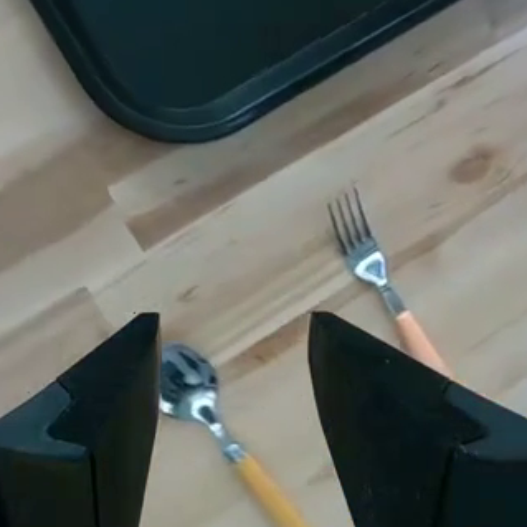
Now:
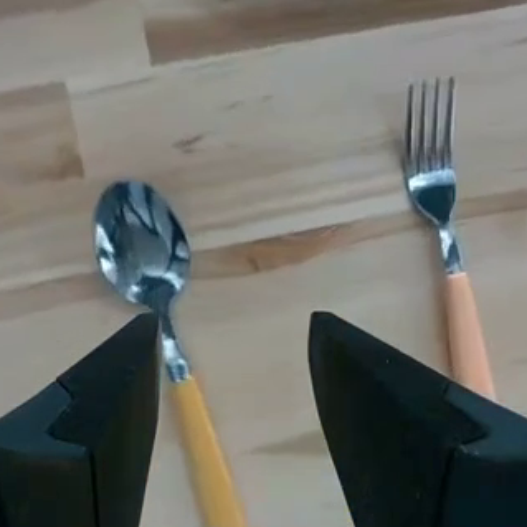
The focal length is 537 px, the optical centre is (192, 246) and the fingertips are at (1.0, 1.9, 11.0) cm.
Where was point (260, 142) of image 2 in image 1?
[237, 274]
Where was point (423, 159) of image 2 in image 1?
[353, 242]
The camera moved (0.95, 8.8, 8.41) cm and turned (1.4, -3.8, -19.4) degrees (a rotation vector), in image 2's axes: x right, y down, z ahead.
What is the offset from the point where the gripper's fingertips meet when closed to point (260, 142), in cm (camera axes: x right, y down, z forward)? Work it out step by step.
In image 1: (237, 274)
Lens distortion: small
Corrected for the turn = (237, 274) rotated by (-1.4, 3.8, 19.4) degrees = (258, 307)
Parallax in y = 307 - 142 = 165 px
Pixels from centre = 307 - 246 = 61 px
Depth = (focal length * move down - pixels from centre * move ahead) / parallax = (537 * 8.8 - 61 * 8.41) / 165 = (4725.6 - 513.01) / 165 = 4212.59 / 165 = 25.5 cm
Right of the camera = (x - centre x) * depth / focal length = (260 - 192) * 25.5 / 537 = 3.2 cm
Down from the camera = (y - centre y) * depth / focal length = (142 - 246) * 25.5 / 537 = -4.9 cm
From the fingertips = (right, down, depth) - fingertips = (3.2, -4.9, 25.5) - (1.0, 1.9, 11.0) = (2.2, -6.8, 14.5) cm
Would the fingertips close on that exact spot? no
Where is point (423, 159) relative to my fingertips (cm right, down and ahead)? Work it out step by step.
In image 1: (353, 242)
Lens distortion: small
Corrected for the turn = (353, 242) rotated by (-1.4, 3.8, 19.4) degrees = (382, 316)
Parallax in y = 316 - 159 = 157 px
Pixels from centre = 316 - 246 = 70 px
Depth = (focal length * move down - pixels from centre * move ahead) / parallax = (537 * 8.8 - 70 * 8.41) / 157 = (4725.6 - 588.7) / 157 = 4136.9 / 157 = 26.3 cm
Right of the camera = (x - centre x) * depth / focal length = (423 - 192) * 26.3 / 537 = 11.3 cm
Down from the camera = (y - centre y) * depth / focal length = (159 - 246) * 26.3 / 537 = -4.3 cm
From the fingertips = (right, down, depth) - fingertips = (11.3, -4.3, 26.3) - (1.0, 1.9, 11.0) = (10.3, -6.2, 15.3) cm
Would the fingertips close on that exact spot? no
